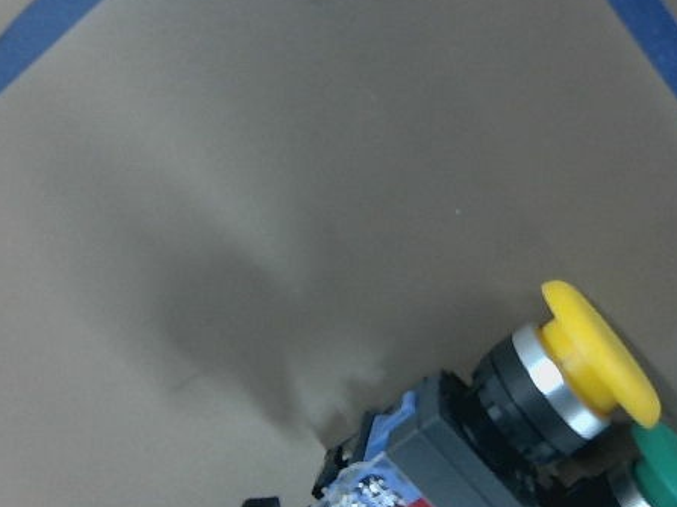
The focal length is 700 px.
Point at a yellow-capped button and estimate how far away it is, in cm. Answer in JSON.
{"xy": [592, 370], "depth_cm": 15.5}
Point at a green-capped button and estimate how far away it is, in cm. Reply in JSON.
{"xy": [673, 492], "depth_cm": 16.0}
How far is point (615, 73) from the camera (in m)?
0.168
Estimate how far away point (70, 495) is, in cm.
19.1
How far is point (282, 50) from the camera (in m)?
0.167
